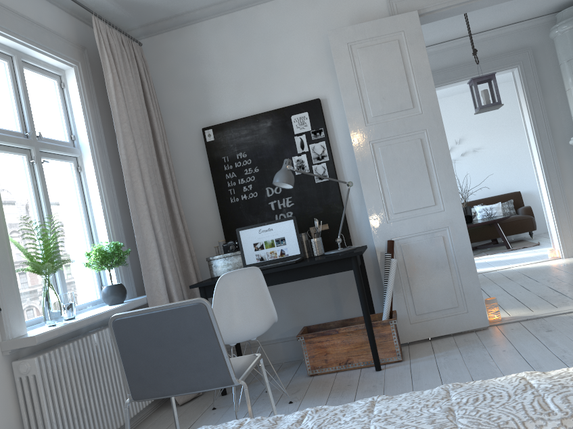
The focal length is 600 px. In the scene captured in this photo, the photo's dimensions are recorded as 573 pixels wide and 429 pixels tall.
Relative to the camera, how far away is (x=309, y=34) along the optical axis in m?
4.58

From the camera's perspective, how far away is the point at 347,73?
4.37 m

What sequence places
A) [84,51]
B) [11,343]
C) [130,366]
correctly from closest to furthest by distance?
[130,366]
[11,343]
[84,51]

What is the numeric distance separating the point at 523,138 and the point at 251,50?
7771 millimetres

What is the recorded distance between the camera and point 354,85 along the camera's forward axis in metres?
4.37

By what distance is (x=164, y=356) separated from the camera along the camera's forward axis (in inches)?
91.2

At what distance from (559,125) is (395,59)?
3667 millimetres

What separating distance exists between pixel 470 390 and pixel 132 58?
392cm

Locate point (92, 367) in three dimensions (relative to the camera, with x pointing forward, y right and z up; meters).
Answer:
(3.16, -1.03, -0.82)

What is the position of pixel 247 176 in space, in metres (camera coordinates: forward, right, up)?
(4.62, -0.30, 0.29)

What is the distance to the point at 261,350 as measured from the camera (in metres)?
4.65

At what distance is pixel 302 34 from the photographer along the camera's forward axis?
181 inches

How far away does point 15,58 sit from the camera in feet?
11.3

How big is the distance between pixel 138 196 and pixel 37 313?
1.07 metres

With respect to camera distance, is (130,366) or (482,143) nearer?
(130,366)

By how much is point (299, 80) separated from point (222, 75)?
2.01 ft

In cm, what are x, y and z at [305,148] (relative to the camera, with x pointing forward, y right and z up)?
(454, 14, 50)

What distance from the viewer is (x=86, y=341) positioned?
3.16m

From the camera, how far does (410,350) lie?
414 cm

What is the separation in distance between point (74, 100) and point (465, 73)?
16.2ft

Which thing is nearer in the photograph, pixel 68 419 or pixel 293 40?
pixel 68 419

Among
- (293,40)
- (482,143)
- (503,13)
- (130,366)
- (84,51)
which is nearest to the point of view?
(130,366)

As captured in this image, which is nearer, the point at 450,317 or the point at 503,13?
the point at 450,317
